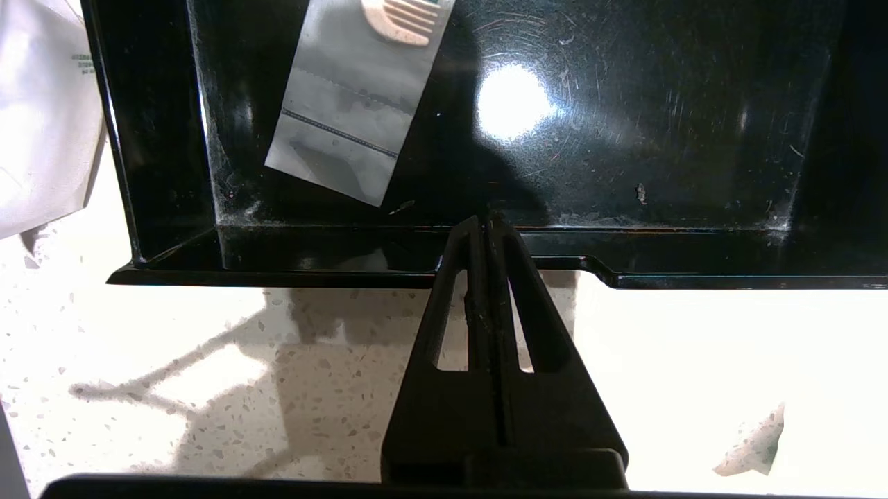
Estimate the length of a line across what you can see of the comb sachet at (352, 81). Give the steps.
Real span ≈ 4.0 cm
Edges: (293, 61), (417, 104)
Span in pixels = sqrt((417 - 293)^2 + (104 - 61)^2) = 131 px
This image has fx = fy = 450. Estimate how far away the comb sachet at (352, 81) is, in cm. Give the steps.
Distance = focal length * real span / span in pixels = 450 * 4.0 / 131 = 13.7 cm
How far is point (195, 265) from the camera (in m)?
0.12
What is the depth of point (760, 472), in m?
0.19
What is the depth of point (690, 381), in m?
0.18
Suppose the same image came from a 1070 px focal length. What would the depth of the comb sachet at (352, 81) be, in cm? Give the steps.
Distance = focal length * real span / span in pixels = 1070 * 4.0 / 131 = 32.7 cm
